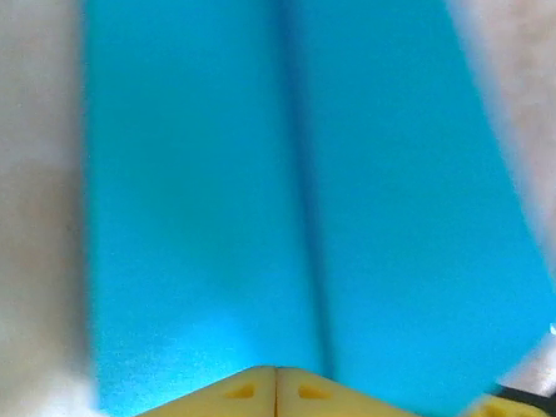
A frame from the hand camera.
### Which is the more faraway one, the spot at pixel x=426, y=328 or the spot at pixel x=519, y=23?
the spot at pixel x=519, y=23

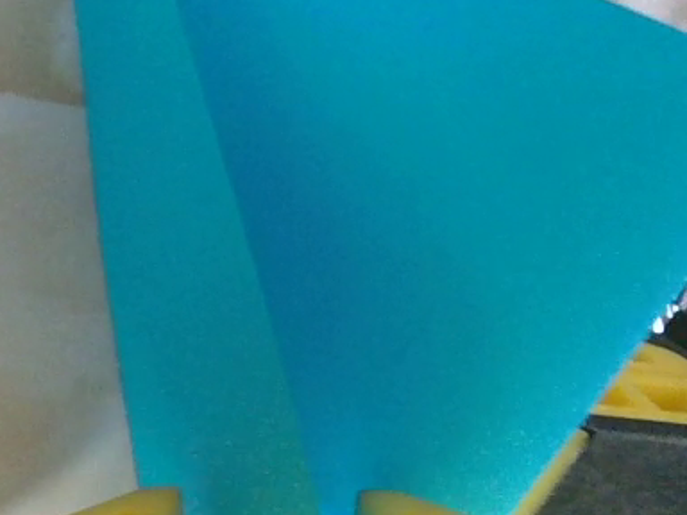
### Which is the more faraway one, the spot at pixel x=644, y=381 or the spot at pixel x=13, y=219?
the spot at pixel x=644, y=381

